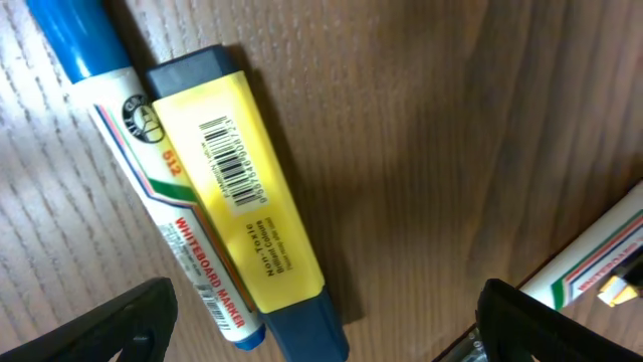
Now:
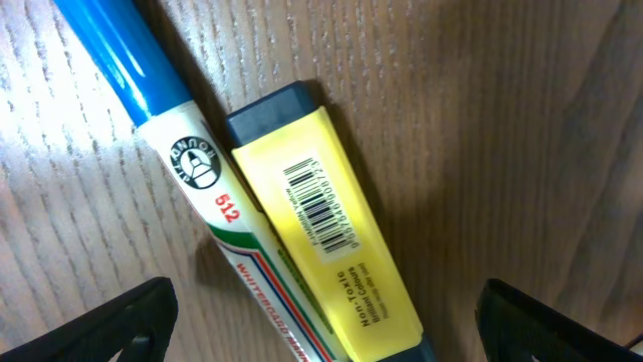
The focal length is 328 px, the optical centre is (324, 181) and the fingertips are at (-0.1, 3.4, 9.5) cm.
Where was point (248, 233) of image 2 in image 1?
[188, 187]
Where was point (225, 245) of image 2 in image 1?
[164, 199]
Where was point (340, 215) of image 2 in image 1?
[250, 171]
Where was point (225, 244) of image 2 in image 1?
[164, 198]
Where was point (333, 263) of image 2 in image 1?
[242, 216]
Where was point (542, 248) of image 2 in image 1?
[457, 192]
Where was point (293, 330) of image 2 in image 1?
[226, 282]
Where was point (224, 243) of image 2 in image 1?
[163, 197]
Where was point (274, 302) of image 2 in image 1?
[211, 256]
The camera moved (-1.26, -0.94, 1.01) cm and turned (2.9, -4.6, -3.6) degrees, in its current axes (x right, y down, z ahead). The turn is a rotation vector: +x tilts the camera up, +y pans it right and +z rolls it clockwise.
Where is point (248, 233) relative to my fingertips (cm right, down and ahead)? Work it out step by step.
Match in image 1: (188, 187)
Lens distortion: small
With the camera's turn undone = (188, 187) rotated by (-2.9, 4.6, 3.6) degrees = (217, 196)
Shift in y = 196 − 233 = -37 px
Pixels from centre = 196 − 181 = 15 px
Depth = (focal length × move down − pixels from centre × move ahead) / shift = (328 × (-0.94) − 15 × 1.01) / (-37) = (-308.32 − 15.15) / (-37) = -323.47 / (-37) = 8.7 cm
Right of the camera = (x − centre x) × depth / focal length = (248 − 324) × 8.7 / 328 = -2.0 cm
Down from the camera = (y − centre y) × depth / focal length = (233 − 181) × 8.7 / 328 = 1.4 cm
Offset = (right, down, depth) − fingertips = (-2.0, 1.4, 8.7) − (-0.1, 3.4, 9.5) = (-1.9, -2.0, -0.8) cm
Between the fingers? no
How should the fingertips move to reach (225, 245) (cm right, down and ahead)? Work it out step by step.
Match in image 1: (164, 199)
Lens distortion: small
With the camera's turn undone = (164, 199) rotated by (-2.9, 4.6, 3.6) degrees = (194, 206)
Shift in y = 206 − 245 = -39 px
Pixels from centre = 206 − 181 = 25 px
Depth = (focal length × move down − pixels from centre × move ahead) / shift = (328 × (-0.94) − 25 × 1.01) / (-39) = (-308.32 − 25.25) / (-39) = -333.57 / (-39) = 8.6 cm
Right of the camera = (x − centre x) × depth / focal length = (225 − 324) × 8.6 / 328 = -2.6 cm
Down from the camera = (y − centre y) × depth / focal length = (245 − 181) × 8.6 / 328 = 1.7 cm
Offset = (right, down, depth) − fingertips = (-2.6, 1.7, 8.6) − (-0.1, 3.4, 9.5) = (-2.5, -1.7, -0.9) cm
Between the fingers? no
